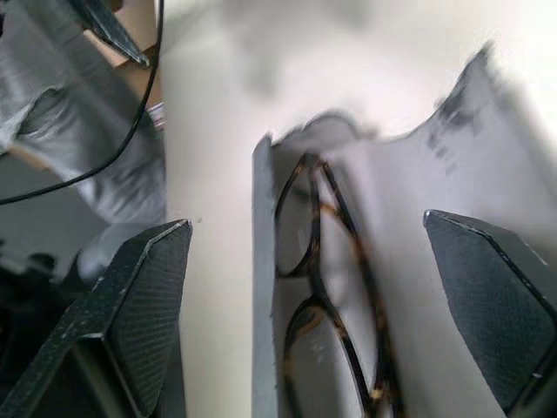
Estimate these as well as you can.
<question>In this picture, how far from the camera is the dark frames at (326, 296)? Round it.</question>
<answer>~15 cm.</answer>
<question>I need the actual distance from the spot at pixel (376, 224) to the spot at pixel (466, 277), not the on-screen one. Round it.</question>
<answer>~7 cm.</answer>
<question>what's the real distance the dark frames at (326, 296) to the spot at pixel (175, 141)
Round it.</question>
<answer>~17 cm.</answer>
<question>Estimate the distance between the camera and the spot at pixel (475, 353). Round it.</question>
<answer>~8 cm.</answer>
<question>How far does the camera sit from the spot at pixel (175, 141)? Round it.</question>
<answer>~26 cm.</answer>
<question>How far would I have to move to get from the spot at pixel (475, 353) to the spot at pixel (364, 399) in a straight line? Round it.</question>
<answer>~6 cm.</answer>
